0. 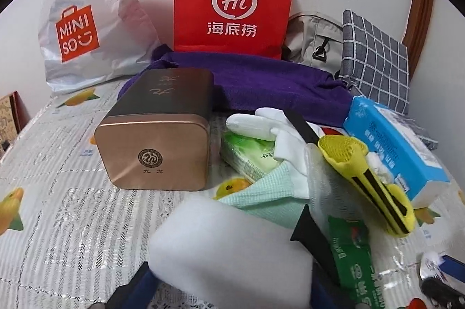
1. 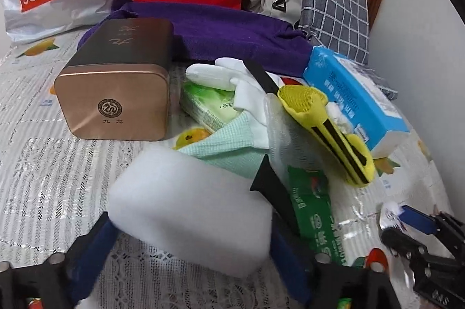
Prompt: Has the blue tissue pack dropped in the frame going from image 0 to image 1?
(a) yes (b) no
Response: (b) no

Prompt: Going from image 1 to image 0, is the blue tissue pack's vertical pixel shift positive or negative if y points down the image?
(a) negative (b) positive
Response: (b) positive

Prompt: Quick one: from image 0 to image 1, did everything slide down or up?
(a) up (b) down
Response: (a) up

